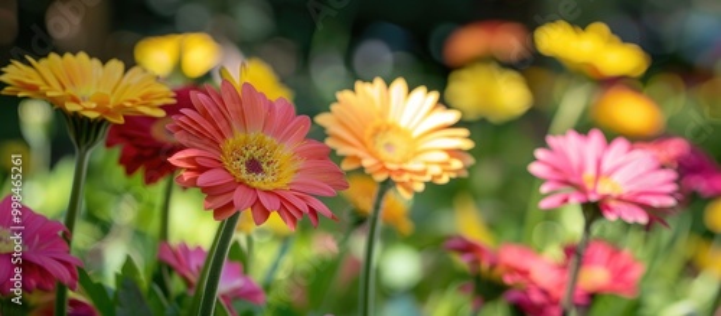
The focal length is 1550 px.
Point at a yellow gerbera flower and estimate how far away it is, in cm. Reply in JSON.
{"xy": [397, 134], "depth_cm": 93.4}
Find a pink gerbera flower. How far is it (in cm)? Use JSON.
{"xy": [254, 156], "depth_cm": 82.9}
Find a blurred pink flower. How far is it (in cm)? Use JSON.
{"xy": [603, 176], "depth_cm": 96.0}
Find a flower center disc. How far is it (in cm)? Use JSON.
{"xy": [258, 162], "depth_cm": 82.7}
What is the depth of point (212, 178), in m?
0.782
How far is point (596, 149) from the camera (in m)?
0.973
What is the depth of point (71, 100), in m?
0.852
